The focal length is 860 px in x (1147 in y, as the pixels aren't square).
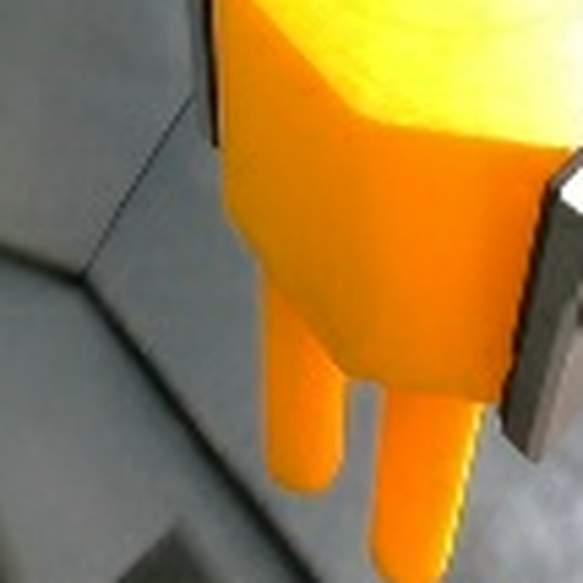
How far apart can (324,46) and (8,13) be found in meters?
0.321

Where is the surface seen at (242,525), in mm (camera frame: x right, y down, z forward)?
(-22, 80, 383)

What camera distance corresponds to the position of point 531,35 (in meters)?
0.177

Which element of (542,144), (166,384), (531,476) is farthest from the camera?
(166,384)

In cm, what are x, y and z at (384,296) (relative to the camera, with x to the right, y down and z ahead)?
(2.0, 0.1, 18.2)

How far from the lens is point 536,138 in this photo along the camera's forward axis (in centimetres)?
16.0

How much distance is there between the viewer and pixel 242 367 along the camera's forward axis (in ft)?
1.407

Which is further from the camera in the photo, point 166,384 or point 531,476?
point 166,384

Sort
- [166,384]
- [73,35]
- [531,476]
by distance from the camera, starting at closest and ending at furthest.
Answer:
1. [531,476]
2. [166,384]
3. [73,35]

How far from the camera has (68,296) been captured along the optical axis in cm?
45.4

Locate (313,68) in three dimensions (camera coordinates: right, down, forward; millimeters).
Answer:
(4, -32, 169)

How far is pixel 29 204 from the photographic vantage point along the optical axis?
44.2cm

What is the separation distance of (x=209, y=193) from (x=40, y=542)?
0.823 ft

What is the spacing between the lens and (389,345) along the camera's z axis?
0.188 m

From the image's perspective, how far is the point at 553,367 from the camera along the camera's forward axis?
0.172 meters

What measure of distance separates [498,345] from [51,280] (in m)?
0.320

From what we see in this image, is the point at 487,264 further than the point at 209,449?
No

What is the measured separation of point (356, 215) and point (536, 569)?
23.3cm

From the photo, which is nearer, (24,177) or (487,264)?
(487,264)

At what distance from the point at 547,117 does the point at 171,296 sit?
31.5cm

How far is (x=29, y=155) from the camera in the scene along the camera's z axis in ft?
1.462

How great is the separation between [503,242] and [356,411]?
246mm

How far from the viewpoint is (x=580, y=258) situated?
0.506 ft
